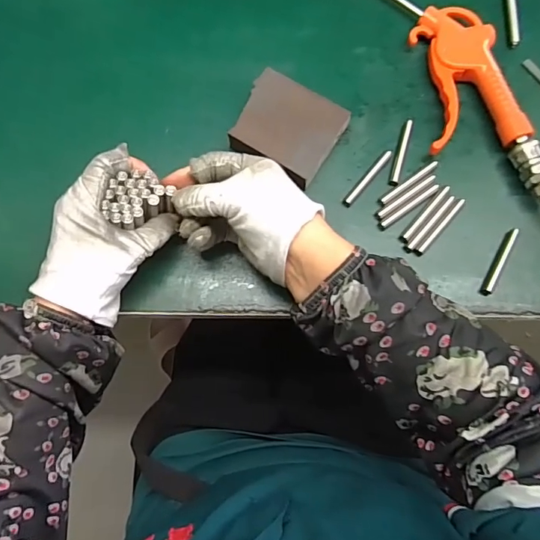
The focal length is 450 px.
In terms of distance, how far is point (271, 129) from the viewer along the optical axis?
0.360 m

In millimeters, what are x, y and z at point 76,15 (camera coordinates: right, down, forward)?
(-178, -234, 415)

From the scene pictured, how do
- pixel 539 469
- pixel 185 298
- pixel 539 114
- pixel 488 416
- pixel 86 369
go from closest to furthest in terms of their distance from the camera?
pixel 539 469
pixel 488 416
pixel 86 369
pixel 185 298
pixel 539 114

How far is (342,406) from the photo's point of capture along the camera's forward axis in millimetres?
483

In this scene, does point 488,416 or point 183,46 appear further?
point 183,46

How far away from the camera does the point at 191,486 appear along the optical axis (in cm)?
42.1

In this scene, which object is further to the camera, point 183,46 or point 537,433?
point 183,46

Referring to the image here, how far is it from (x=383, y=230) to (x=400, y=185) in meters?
0.041

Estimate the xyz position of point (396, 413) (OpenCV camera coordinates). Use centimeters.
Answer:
(8.9, 10.1, 31.4)

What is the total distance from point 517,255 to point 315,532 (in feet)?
0.828

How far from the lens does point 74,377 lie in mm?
310

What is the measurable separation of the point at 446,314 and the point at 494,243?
0.111 metres

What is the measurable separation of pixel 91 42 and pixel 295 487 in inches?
16.38

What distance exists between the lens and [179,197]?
12.25 inches

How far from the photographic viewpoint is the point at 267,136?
358 millimetres

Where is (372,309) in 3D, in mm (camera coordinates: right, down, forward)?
(63, 24, 278)

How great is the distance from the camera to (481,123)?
15.09 inches

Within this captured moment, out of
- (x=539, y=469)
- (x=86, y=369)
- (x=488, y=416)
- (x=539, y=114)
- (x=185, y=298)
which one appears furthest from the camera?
(x=539, y=114)

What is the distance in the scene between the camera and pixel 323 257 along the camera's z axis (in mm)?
288

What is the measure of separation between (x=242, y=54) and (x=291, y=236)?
0.689 ft

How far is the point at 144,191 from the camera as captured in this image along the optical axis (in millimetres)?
320

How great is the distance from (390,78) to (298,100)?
0.094m

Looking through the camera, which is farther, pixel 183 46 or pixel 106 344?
pixel 183 46
